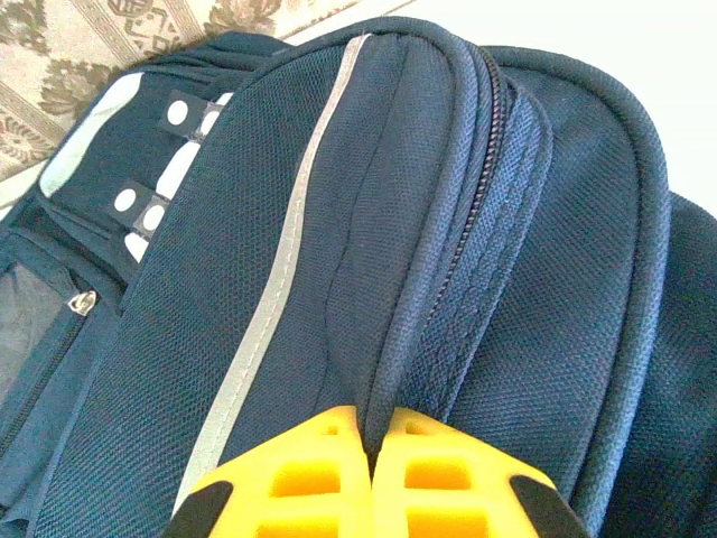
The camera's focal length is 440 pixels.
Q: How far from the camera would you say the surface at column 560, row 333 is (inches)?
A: 3.8 inches.
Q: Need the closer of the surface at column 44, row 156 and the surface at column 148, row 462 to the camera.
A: The surface at column 148, row 462.
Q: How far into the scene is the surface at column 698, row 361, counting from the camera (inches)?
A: 4.3 inches.
